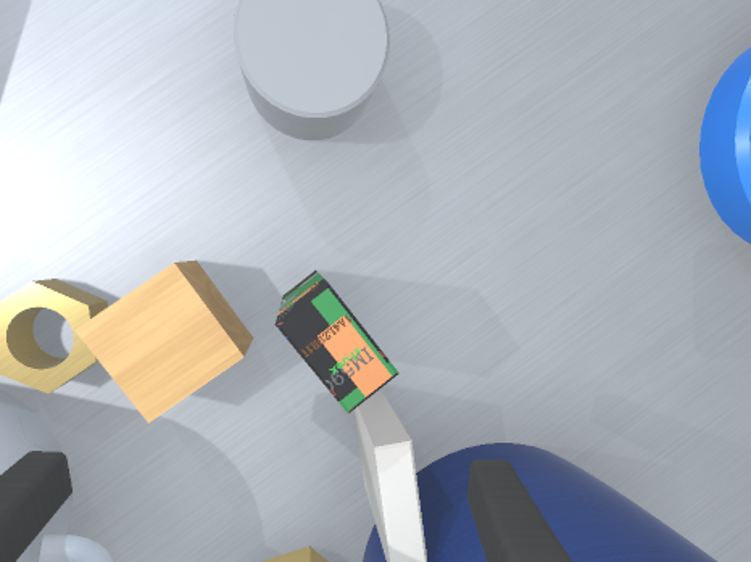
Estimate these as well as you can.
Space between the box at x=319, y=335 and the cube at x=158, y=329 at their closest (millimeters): 18
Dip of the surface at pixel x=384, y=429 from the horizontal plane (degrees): 90
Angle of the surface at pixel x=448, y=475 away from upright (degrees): 4
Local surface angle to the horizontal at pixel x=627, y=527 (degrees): 90
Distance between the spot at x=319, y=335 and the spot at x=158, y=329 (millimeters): 63
